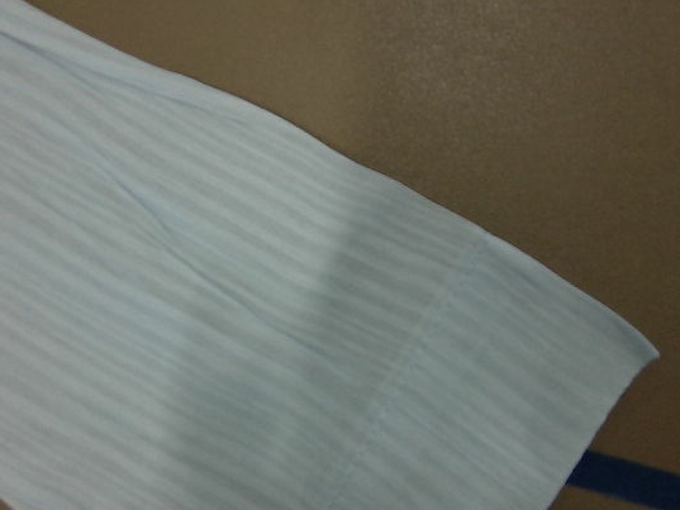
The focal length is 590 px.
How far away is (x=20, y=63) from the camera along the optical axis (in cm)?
16.3

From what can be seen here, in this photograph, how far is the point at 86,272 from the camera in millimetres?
158

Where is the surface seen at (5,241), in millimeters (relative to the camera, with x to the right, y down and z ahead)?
(-90, -4, 160)

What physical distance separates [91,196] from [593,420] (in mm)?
144

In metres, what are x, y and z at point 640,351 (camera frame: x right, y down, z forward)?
(0.077, 0.025, 0.147)

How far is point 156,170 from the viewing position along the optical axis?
15.9cm

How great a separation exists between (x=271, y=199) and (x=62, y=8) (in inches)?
3.11

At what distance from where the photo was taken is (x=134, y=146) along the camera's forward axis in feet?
0.52

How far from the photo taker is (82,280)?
0.16m

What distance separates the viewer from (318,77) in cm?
15.8

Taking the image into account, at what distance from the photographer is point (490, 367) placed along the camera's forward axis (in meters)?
0.15

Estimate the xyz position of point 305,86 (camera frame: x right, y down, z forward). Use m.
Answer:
(-0.009, -0.045, 0.158)

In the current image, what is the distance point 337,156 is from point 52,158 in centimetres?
7.7

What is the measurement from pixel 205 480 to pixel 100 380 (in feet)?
0.12

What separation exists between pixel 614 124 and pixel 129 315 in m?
0.14

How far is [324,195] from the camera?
0.15 meters

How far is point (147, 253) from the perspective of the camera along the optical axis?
157 mm
